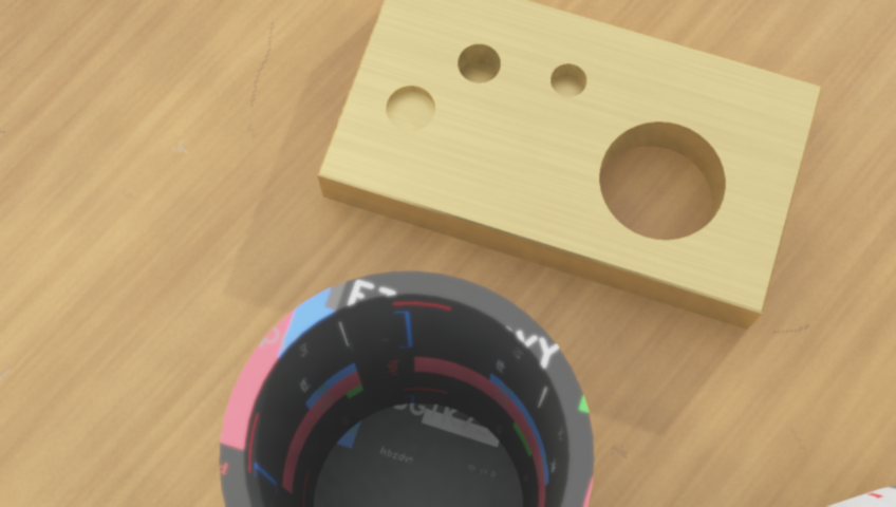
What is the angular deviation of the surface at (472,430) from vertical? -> 90°
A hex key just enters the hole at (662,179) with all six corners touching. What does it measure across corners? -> 1.2 in
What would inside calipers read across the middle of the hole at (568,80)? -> 0.4 in
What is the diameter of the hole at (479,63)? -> 0.4 in
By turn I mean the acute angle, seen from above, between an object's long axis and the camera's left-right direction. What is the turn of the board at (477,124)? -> 18°
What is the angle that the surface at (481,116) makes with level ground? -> 0°
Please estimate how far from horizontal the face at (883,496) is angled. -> 71°
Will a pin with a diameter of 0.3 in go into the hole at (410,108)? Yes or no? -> yes
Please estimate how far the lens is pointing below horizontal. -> 73°
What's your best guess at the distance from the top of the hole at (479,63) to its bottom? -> 0.4 in
